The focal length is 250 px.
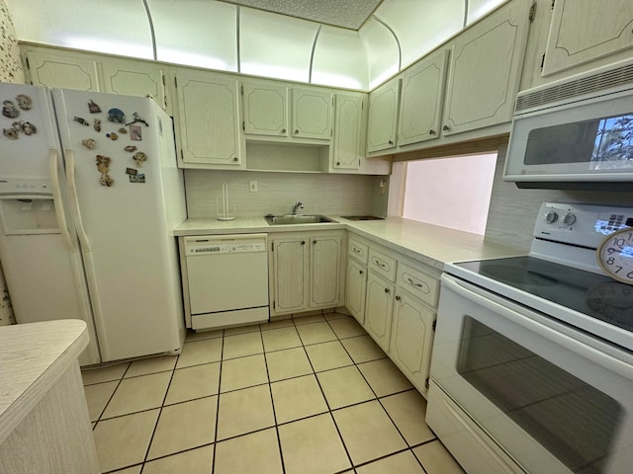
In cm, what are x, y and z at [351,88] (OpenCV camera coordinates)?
(34, -144, 244)

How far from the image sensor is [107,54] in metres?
1.80

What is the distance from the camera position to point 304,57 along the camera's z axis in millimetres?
2332

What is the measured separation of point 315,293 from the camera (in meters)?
2.37

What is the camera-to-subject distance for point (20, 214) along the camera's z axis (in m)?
1.44

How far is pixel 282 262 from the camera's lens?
7.29ft

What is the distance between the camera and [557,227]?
1182 mm

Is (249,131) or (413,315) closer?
(413,315)

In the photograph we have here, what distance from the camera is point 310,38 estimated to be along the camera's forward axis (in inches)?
88.7

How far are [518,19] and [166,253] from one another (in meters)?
2.31

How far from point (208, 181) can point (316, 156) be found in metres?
1.15

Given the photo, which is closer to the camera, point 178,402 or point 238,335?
point 178,402

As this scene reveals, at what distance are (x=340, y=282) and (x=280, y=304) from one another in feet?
1.97

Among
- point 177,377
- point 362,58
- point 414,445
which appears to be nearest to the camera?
point 414,445

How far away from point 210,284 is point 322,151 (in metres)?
1.69

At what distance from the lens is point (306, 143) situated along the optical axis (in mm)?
2387

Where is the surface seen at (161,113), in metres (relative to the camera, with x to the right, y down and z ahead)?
(-1.07, -0.86, 1.73)

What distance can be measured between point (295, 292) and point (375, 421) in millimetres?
1173

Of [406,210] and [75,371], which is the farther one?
[406,210]

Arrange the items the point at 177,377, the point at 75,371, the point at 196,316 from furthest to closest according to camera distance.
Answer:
1. the point at 196,316
2. the point at 177,377
3. the point at 75,371

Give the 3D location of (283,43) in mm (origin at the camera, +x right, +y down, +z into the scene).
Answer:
(-295, -1724, 2242)

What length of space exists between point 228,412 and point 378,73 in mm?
2948

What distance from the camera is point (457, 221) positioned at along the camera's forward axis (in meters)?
2.19
